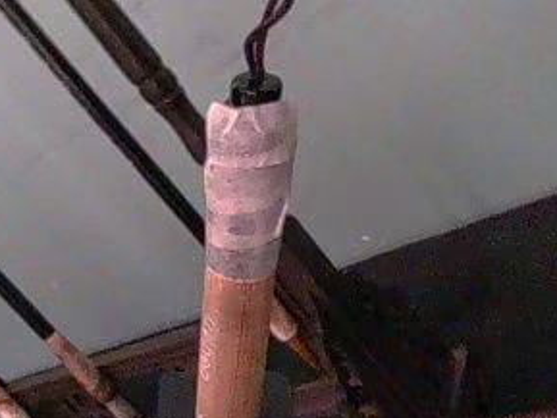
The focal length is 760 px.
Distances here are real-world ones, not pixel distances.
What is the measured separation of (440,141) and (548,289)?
10.4 centimetres

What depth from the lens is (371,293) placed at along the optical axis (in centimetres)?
30.8

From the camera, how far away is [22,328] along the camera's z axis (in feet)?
2.340

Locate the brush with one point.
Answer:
(234, 268)

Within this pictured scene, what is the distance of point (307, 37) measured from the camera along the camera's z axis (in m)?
0.423

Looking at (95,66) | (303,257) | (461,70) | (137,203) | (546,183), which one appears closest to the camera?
(303,257)

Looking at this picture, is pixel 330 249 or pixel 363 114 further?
pixel 330 249

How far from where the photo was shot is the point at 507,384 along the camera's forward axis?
349mm

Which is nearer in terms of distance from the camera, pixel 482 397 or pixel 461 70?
pixel 482 397

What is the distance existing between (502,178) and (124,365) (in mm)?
232

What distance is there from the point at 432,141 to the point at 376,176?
44 millimetres

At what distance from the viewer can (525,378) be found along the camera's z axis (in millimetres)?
346

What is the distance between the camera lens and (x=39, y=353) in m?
0.731

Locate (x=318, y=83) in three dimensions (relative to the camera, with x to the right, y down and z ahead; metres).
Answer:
(0.023, -0.073, 0.441)

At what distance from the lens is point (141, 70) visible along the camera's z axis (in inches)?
9.70

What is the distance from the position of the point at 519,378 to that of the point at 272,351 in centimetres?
11.0

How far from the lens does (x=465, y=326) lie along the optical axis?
396 mm

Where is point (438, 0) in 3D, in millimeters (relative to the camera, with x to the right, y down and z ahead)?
(80, -106, 388)
